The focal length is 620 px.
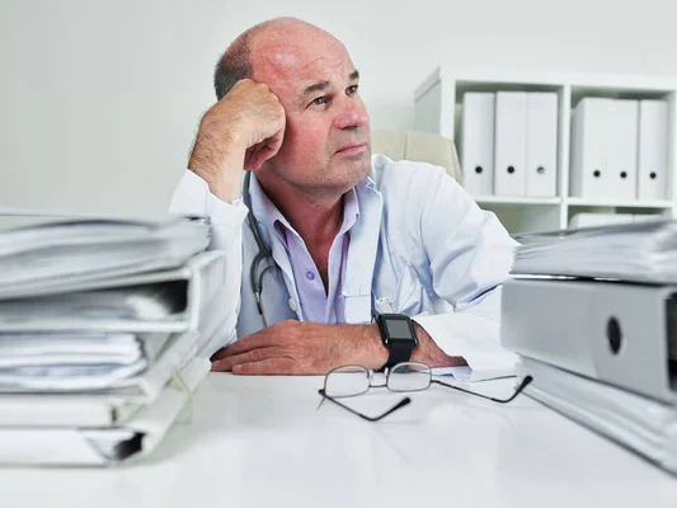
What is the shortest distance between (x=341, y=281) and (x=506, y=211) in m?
1.31

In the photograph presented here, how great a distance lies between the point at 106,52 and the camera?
2381 mm

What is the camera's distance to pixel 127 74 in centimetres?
239

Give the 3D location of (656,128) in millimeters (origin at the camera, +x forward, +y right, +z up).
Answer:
(2252, 1149, 453)

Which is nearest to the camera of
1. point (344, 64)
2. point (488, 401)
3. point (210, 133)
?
point (488, 401)

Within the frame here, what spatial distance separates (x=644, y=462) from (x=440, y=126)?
1.89 meters

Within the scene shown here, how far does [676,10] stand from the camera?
8.49 ft

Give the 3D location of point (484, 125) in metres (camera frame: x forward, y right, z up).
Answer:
(2.22, 0.52, 0.46)

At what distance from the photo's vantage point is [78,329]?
39 centimetres

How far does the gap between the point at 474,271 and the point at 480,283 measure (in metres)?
0.03

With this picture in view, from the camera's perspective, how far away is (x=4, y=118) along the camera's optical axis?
2.37 m

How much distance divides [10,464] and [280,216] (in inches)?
46.0

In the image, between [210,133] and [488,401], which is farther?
[210,133]

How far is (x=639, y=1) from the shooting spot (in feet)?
8.45

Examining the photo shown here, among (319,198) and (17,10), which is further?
(17,10)

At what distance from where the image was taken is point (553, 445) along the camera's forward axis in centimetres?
46

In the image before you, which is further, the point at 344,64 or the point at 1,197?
the point at 1,197

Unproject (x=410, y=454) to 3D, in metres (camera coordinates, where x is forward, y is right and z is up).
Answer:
(0.43, 0.05, -0.14)

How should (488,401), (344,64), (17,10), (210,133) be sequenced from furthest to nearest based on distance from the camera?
(17,10)
(344,64)
(210,133)
(488,401)

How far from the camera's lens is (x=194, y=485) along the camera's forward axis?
371 millimetres

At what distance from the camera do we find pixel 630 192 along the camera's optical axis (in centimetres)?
226

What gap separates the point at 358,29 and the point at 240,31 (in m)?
0.47

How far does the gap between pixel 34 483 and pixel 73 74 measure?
233 centimetres
